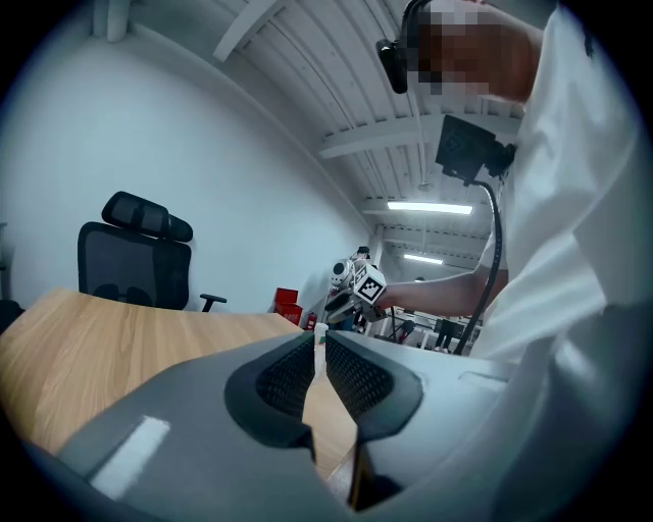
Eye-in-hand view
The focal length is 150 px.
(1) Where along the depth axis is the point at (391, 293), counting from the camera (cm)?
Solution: about 39.1 centimetres
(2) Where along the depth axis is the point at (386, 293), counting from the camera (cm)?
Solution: about 39.8 centimetres
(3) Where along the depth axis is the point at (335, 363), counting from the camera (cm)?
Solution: about 9.4 centimetres
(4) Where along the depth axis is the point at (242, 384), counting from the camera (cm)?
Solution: about 4.9 centimetres
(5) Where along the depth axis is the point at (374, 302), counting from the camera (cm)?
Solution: about 40.2 centimetres
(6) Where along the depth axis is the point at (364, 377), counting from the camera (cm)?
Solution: about 6.9 centimetres
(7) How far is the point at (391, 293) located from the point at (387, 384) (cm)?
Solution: about 36.7 centimetres
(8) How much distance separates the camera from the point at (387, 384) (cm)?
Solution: about 5.6 centimetres
